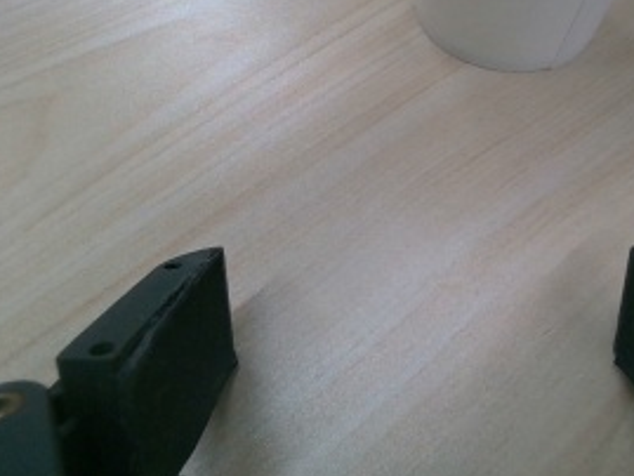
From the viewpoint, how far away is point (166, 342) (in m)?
0.072

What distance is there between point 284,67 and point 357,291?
0.074 m

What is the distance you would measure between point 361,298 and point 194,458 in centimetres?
4.4

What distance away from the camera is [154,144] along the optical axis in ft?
0.451

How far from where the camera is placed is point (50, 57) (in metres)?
0.161

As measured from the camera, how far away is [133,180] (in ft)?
0.433

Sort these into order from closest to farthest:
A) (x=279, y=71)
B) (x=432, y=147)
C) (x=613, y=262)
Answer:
1. (x=613, y=262)
2. (x=432, y=147)
3. (x=279, y=71)

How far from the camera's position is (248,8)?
0.164 m

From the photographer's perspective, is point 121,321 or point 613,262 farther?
point 613,262

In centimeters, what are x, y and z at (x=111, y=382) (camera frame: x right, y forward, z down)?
(-2.4, 6.3, 1.7)

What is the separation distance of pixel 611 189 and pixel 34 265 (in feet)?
0.441

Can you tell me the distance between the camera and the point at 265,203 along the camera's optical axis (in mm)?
124

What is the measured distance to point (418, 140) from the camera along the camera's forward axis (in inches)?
5.04

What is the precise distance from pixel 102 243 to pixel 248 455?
6.0 cm

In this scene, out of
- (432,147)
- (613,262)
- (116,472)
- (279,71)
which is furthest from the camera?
(279,71)

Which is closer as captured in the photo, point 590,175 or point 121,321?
point 121,321

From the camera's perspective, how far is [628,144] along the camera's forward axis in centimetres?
12.0

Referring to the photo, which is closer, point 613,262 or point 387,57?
point 613,262

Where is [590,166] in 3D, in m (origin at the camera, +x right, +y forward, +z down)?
(0.067, 0.118, -0.018)

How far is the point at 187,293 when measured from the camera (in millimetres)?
79

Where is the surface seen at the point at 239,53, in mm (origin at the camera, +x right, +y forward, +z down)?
(-22, 153, -54)

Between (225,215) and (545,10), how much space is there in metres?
0.091

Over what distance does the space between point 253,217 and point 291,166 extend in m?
0.017
